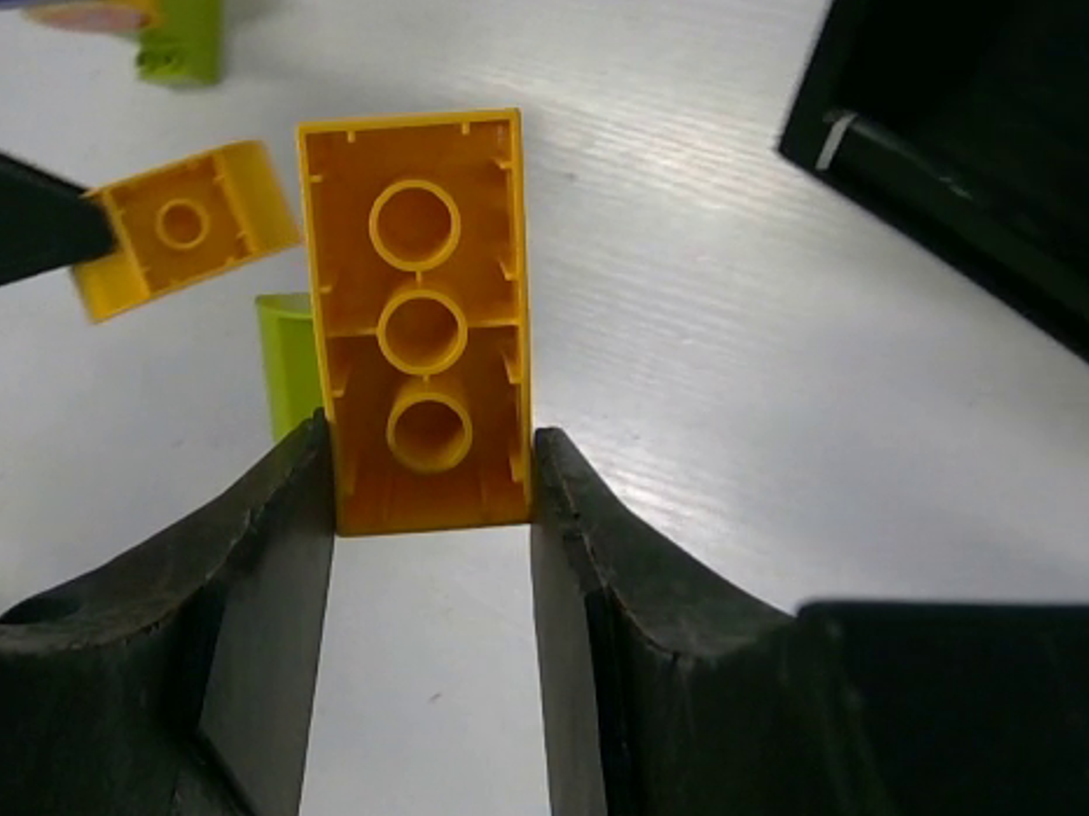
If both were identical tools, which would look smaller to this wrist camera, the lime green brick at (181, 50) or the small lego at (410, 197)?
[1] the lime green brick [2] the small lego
1
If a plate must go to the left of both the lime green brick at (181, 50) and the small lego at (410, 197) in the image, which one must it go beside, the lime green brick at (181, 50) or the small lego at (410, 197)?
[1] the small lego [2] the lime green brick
2
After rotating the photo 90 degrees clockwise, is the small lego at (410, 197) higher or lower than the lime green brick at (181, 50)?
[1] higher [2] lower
2
